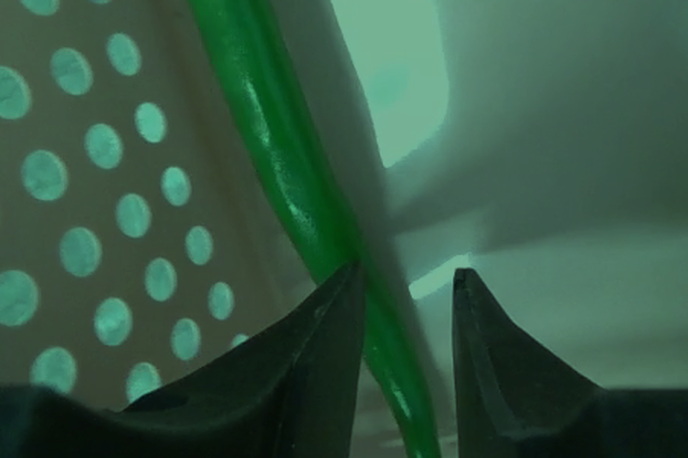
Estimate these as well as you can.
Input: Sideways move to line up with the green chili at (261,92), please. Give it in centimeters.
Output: The lateral offset of the green chili at (261,92) from the gripper fingertips is 3.0 cm left.
